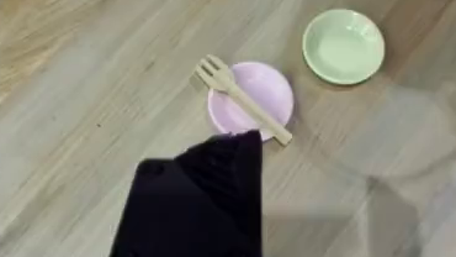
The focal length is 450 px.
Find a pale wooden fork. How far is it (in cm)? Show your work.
Pixel: (213, 71)
Opposite edges: (201, 59), (285, 143)
Size in pixels = √((285 - 201)² + (143 - 59)²) = 119 px
Actual size ≈ 11.4 cm
Distance = focal length × actual size / size in pixels = 450 × 11.4 / 119 = 43.1 cm
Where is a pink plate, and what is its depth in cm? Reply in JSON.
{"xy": [260, 79], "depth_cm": 42.6}
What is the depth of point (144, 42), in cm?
44.3
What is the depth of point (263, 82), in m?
0.426
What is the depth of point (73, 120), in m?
0.417
